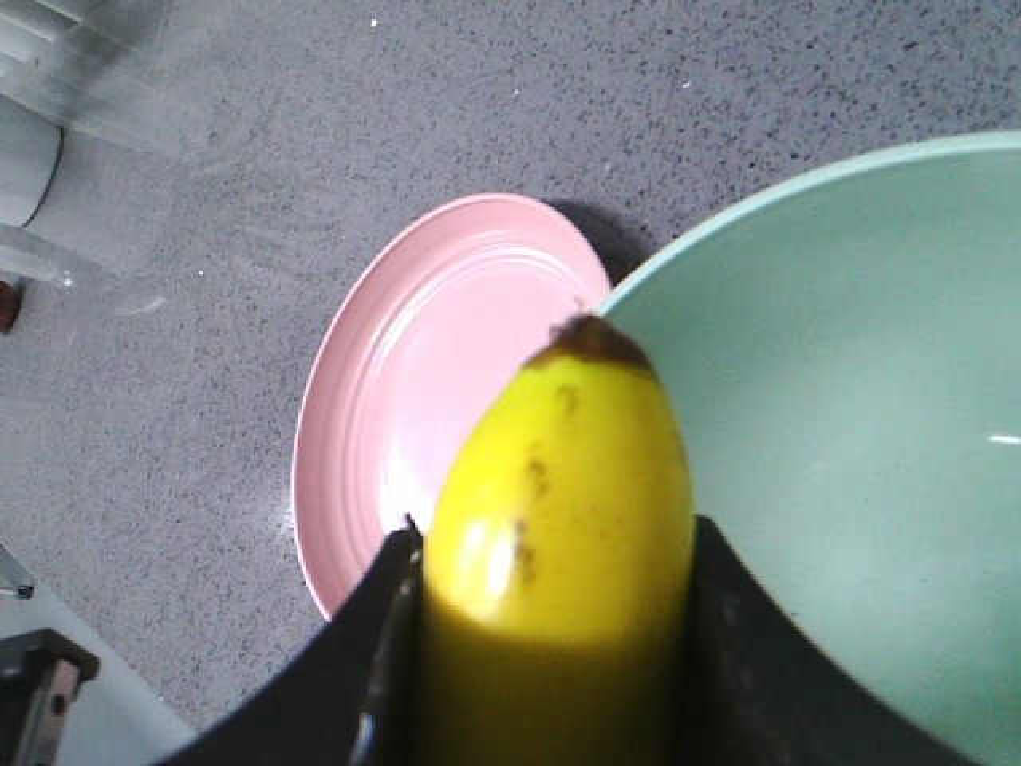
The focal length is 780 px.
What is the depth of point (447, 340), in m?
0.367
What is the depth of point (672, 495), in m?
0.090
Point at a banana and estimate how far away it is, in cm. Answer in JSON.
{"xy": [562, 535], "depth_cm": 8.3}
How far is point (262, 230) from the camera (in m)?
0.548
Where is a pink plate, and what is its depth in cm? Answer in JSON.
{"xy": [463, 296], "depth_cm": 36.5}
